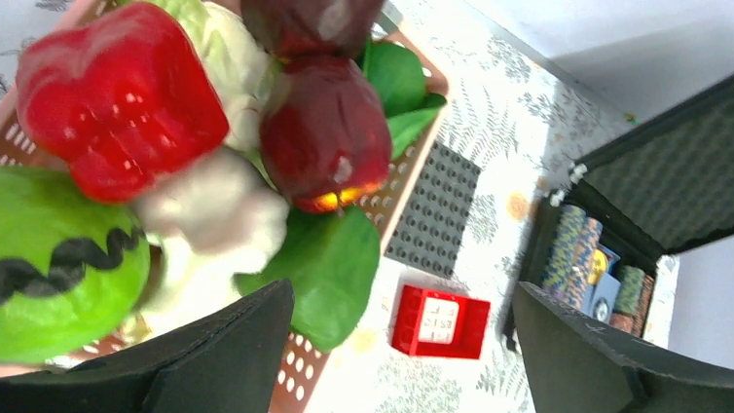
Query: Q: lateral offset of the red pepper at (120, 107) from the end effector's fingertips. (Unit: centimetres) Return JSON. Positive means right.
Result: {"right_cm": -9.7}
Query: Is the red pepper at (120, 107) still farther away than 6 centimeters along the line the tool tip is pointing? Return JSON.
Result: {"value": false}
